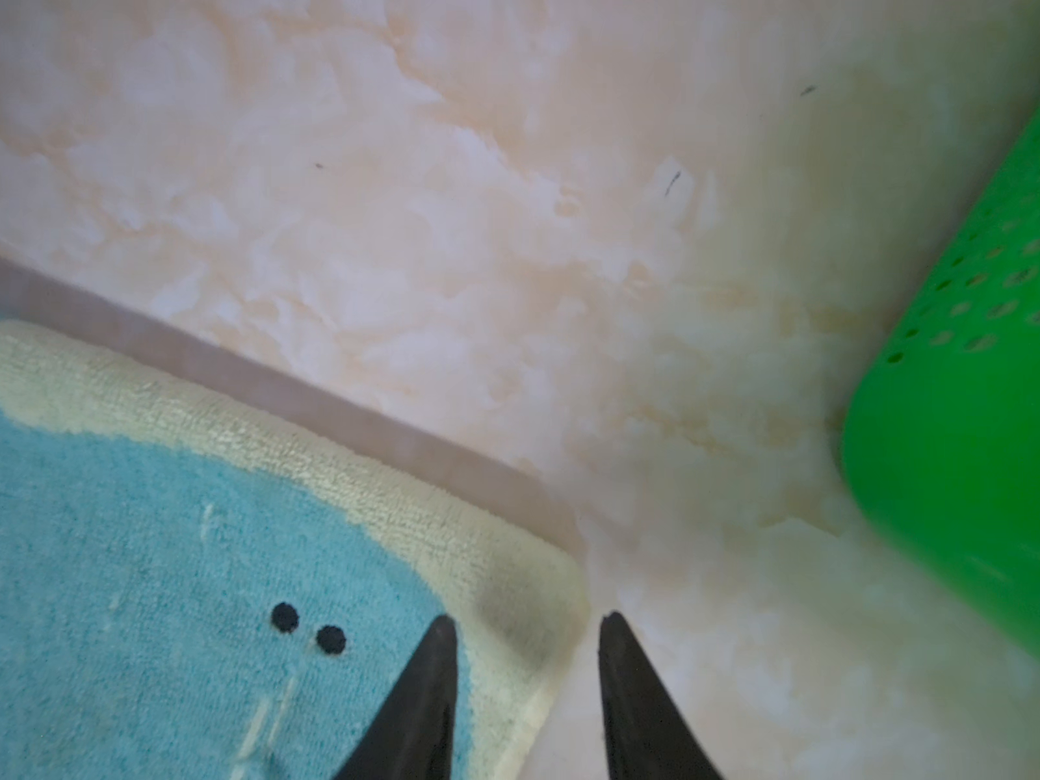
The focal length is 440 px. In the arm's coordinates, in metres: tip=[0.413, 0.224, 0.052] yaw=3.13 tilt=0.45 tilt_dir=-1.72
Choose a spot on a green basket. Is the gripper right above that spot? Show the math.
Green basket: at (999, 424)
Spot straight below the gripper: (514, 583)
Error right in the image ~ 0.084 m
Error up in the image ~ 0.045 m
Image right, in the arm's axes = (cos(yaw), sin(yaw)) = (cos(3.13), sin(3.13)) = (-1.000, 0.012)
Image up, in the arm's axes = (-sin(yaw), cos(yaw)) = (-0.012, -1.000)
Move = error right * image right + error up * image up = 0.084 * (-1.000, 0.012) + 0.045 * (-0.012, -1.000) = (-0.085, -0.044) m
New position = tip + move = (0.413, 0.224) + (-0.085, -0.044) = (0.328, 0.180) m
Distance to move = sqrt((-0.085)**2 + (-0.044)**2) = 0.096 m
Lined up (within 0.02 m)? 0.096 >= 0.02, so no
